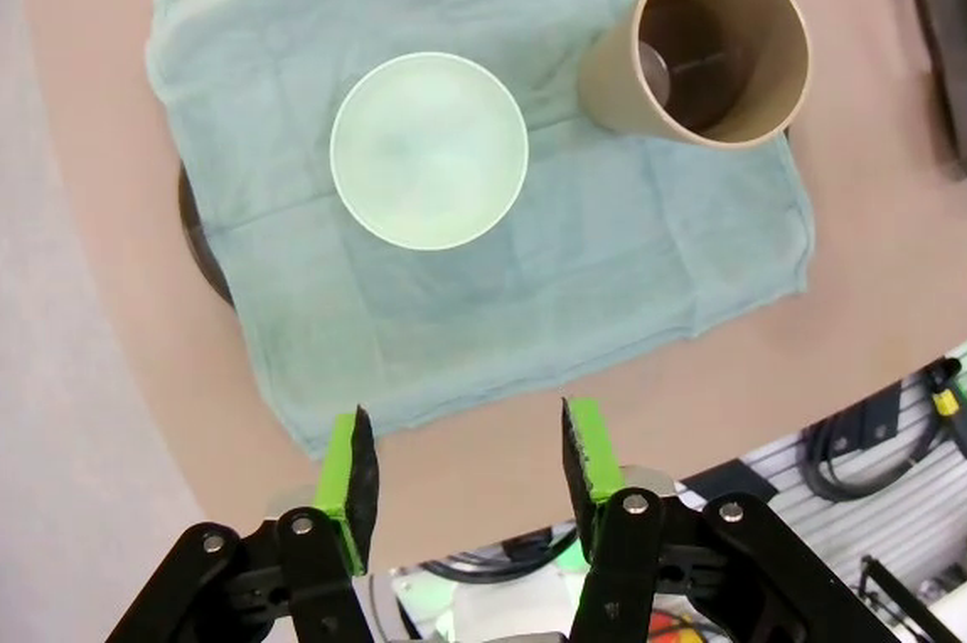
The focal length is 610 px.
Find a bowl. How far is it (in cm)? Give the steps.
Location: (427, 147)
Endpoints: (331, 151), (528, 151)
Span in pixels = 528 - 331 = 197 px
Real span: about 11.6 cm
Depth = focal length * real span / span in pixels = 610 * 11.6 / 197 = 35.9 cm
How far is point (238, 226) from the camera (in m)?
0.38
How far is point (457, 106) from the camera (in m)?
0.39
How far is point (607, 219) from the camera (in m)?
0.41
